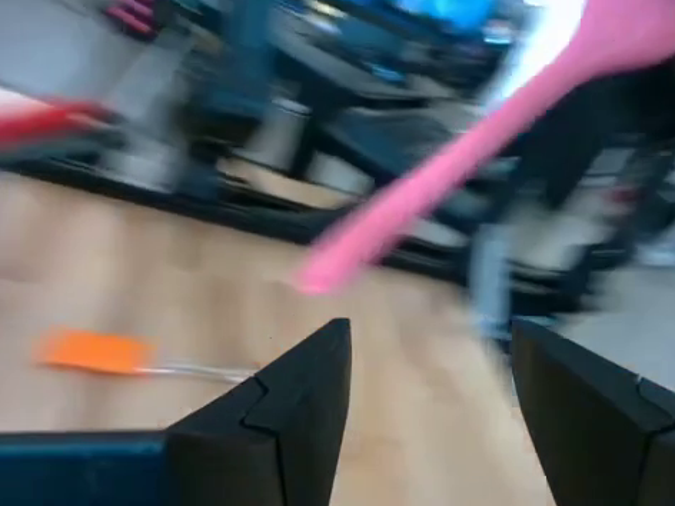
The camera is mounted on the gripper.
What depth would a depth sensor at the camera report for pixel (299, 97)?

around 83.2 cm

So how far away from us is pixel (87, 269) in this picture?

around 40.7 cm

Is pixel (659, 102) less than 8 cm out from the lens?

nope

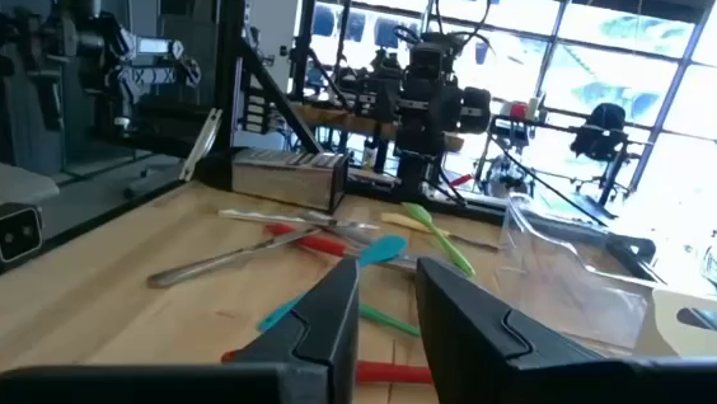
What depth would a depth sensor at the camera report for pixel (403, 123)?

around 60.7 cm

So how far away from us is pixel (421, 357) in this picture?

around 36.6 cm

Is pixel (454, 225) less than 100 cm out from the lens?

yep

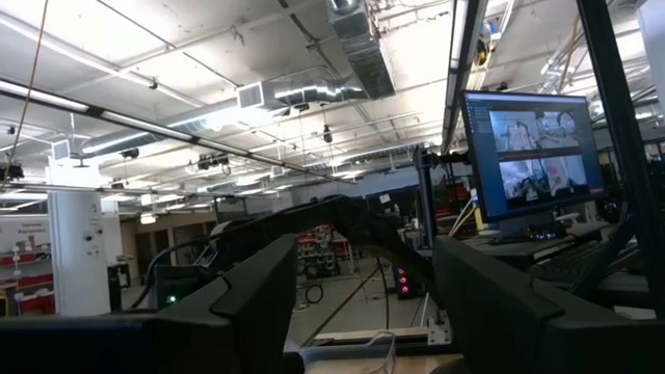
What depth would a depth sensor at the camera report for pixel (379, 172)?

around 461.3 cm

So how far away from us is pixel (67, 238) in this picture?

around 358.2 cm

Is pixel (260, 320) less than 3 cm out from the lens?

nope

